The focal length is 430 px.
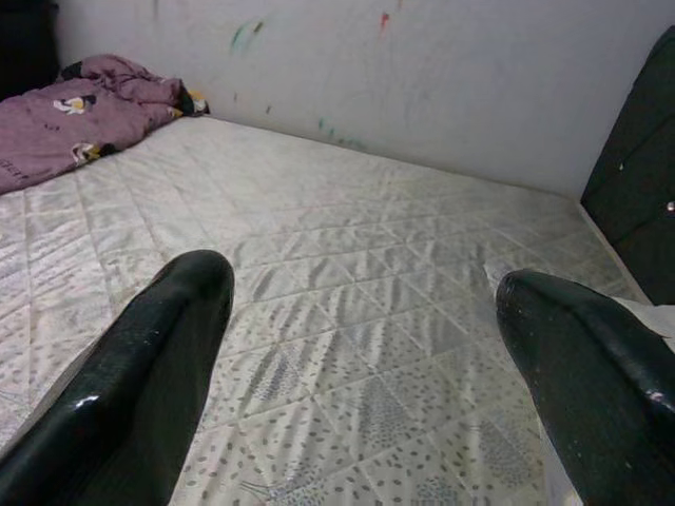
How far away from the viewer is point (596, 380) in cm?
6.6

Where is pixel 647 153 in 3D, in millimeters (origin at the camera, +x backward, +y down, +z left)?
(-971, -224, -702)

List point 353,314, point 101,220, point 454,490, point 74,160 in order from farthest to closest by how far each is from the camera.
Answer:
point 74,160
point 101,220
point 353,314
point 454,490

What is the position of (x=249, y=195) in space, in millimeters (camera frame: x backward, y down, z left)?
(-980, -128, 207)

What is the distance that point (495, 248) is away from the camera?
944mm

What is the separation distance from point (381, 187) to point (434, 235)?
25.2 centimetres

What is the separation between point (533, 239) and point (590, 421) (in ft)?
3.377

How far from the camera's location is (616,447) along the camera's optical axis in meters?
0.062

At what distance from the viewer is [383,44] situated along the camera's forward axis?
4.061 ft

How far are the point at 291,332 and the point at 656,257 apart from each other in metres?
0.750

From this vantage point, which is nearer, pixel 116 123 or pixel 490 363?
pixel 490 363

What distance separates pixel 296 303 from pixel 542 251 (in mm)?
606

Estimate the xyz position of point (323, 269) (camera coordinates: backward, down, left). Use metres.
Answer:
(-0.775, 0.032, 0.030)

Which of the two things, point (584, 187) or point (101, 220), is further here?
point (584, 187)

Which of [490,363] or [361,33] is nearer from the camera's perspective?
[490,363]

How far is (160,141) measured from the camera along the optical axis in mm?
1193

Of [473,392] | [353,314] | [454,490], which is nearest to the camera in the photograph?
[454,490]

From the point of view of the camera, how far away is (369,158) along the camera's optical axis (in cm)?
132.7

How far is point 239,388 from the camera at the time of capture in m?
0.526

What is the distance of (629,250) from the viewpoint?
0.944 m

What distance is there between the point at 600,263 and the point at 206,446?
0.903m

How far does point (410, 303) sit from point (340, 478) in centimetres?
34.0

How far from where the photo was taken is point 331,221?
3.068ft
